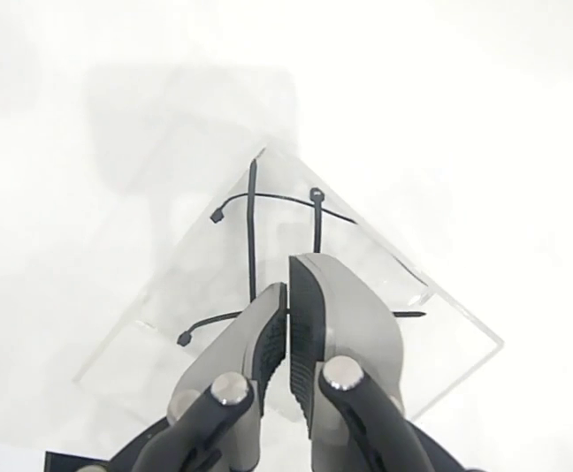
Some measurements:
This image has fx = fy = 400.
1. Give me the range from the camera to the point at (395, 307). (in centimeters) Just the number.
15.9
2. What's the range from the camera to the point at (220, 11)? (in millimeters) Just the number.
130
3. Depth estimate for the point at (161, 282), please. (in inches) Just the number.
6.0
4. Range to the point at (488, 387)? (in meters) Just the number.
0.171
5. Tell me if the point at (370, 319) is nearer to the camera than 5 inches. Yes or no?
yes
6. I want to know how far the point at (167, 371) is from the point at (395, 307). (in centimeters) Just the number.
10.0
